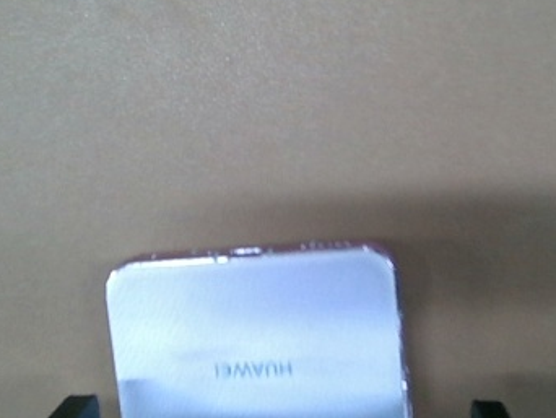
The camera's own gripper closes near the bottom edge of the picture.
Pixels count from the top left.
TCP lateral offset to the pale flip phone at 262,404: Left by 6 mm
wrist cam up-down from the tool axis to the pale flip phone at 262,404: Up by 7 mm
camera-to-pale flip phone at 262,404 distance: 154 mm
